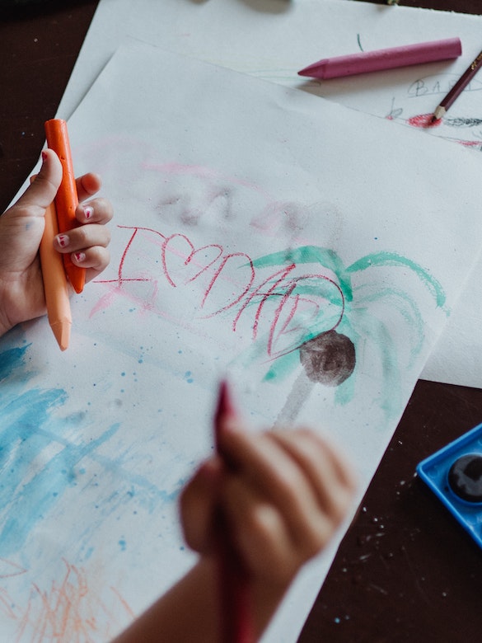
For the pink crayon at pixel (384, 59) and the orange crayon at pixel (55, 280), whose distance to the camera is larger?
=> Of the pink crayon at pixel (384, 59) and the orange crayon at pixel (55, 280), the more remote from the camera is the pink crayon.
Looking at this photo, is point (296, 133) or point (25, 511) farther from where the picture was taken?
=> Of point (296, 133) and point (25, 511), the more distant from the viewpoint is point (296, 133).
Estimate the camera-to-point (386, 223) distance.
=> Point (386, 223) is at a depth of 21.4 inches.
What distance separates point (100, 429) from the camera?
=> From the viewpoint of this photo, point (100, 429) is 19.7 inches away.
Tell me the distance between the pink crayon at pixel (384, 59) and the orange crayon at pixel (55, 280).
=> The direct distance between the pink crayon at pixel (384, 59) and the orange crayon at pixel (55, 280) works out to 9.9 inches.
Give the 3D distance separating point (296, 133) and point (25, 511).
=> Measured in 3D, the distance from point (296, 133) to point (25, 511) is 10.7 inches.
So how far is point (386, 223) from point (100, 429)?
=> The straight-line distance between point (386, 223) and point (100, 429) is 7.8 inches.
